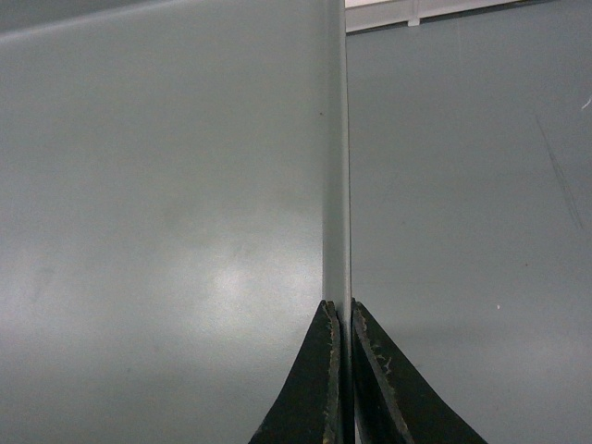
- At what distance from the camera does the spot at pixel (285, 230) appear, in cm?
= 12
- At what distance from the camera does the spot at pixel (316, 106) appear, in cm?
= 13
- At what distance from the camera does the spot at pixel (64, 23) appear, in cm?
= 19
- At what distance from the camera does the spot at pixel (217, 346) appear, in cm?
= 11
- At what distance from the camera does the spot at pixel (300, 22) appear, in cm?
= 15
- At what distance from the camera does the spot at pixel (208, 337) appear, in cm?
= 11
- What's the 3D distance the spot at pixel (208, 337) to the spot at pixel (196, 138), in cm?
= 8
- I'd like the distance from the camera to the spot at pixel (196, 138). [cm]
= 14
